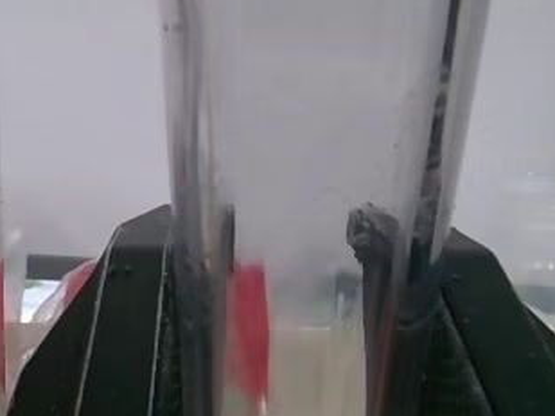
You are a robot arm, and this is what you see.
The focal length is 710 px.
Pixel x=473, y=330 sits 3 inches from the camera.
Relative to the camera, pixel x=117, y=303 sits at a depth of 3 inches.
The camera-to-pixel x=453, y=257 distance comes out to 3 inches.
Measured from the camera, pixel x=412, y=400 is 3 inches away.
